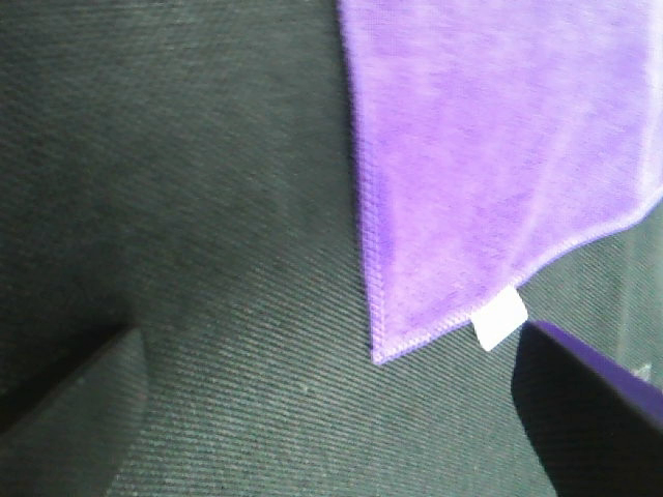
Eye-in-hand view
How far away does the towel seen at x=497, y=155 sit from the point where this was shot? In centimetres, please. The camera is 18.5 cm from the towel seen at x=497, y=155.
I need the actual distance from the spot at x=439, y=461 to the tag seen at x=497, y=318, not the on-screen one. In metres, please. Best guess: 0.058 m.
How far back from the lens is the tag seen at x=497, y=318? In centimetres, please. Roughly 20.0 cm.
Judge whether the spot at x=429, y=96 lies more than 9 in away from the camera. nope
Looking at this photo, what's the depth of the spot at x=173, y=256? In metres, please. 0.123 m, roughly.
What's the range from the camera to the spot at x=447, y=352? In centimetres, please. 18.8 cm or so.
